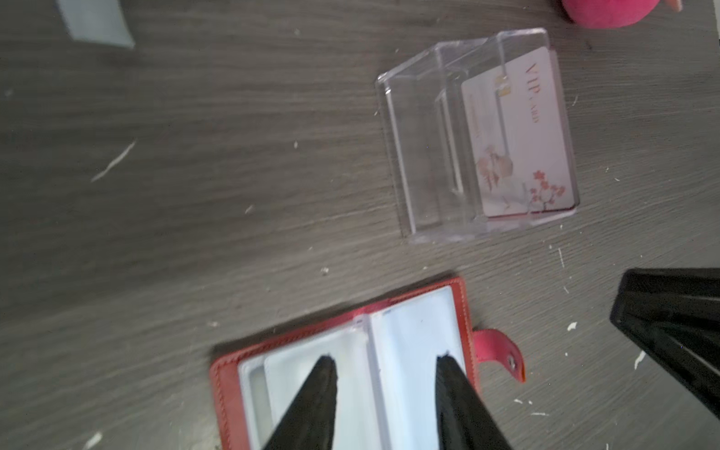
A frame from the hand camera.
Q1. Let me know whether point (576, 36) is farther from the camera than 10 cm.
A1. Yes.

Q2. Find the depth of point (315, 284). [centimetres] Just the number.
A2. 18.4

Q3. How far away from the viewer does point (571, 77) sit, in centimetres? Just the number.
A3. 26.7

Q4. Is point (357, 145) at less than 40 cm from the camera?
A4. Yes.

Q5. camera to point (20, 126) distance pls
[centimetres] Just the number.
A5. 13.9

